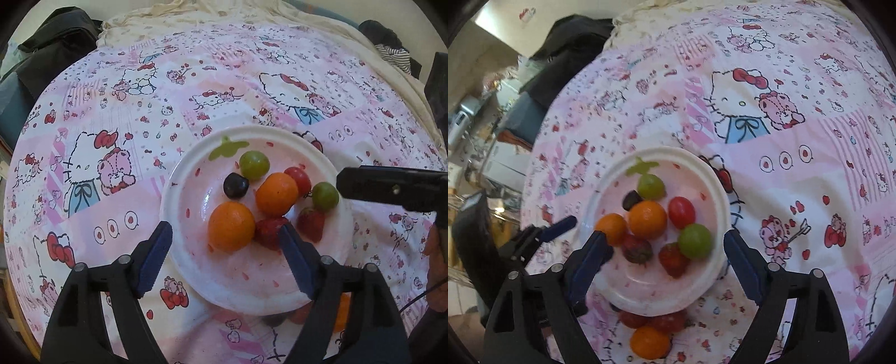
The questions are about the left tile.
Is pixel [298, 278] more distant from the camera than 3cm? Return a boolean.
True
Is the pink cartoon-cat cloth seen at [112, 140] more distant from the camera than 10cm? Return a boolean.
True
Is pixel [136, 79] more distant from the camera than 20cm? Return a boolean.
True
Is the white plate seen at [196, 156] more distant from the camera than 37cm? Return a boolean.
False
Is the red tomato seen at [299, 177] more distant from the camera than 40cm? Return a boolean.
False
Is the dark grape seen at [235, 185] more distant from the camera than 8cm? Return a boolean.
True
